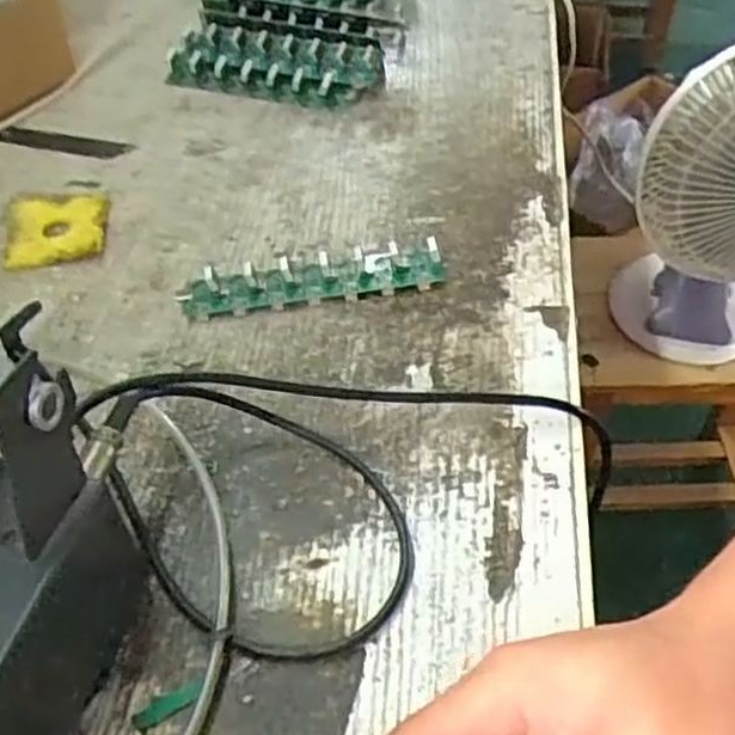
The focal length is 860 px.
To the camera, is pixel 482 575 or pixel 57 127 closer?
pixel 482 575

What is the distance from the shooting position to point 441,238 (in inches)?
19.11

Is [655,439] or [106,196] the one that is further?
[655,439]

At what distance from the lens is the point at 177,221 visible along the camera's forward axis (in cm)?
50.7

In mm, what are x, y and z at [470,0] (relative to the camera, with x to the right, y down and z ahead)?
(79, -282, 663)

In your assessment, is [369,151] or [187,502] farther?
[369,151]

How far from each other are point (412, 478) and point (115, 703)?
0.491ft

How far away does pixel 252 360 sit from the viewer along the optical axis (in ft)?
1.422

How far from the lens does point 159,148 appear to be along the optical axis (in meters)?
0.556

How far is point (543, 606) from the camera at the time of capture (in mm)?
337

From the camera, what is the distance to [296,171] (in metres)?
0.529

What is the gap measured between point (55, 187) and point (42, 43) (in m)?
0.129

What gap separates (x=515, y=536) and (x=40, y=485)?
0.618ft

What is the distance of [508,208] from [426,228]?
0.051 meters

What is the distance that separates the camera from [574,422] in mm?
392

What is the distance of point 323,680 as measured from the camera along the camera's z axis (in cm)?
32.2

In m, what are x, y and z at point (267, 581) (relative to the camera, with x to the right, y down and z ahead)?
(-0.041, 0.087, 0.349)

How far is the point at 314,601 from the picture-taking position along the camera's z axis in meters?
0.343

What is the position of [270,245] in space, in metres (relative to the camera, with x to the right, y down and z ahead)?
(-0.055, -0.069, 0.486)

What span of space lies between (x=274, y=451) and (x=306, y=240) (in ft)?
0.479

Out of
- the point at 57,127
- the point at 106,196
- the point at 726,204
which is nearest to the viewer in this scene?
the point at 106,196

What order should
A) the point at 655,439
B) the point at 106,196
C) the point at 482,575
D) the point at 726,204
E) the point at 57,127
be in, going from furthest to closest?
the point at 655,439 > the point at 726,204 > the point at 57,127 > the point at 106,196 > the point at 482,575

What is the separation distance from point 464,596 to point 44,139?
40.8 centimetres
